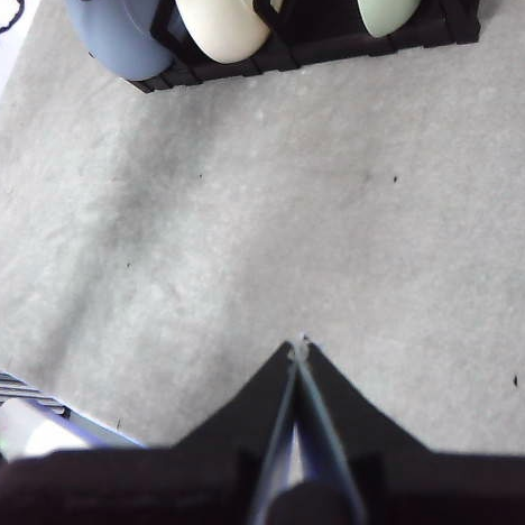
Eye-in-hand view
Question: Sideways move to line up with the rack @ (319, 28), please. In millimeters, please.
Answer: Something like 15 millimeters to the right.

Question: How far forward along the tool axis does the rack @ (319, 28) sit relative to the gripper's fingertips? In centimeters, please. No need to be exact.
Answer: Close to 40 centimeters.

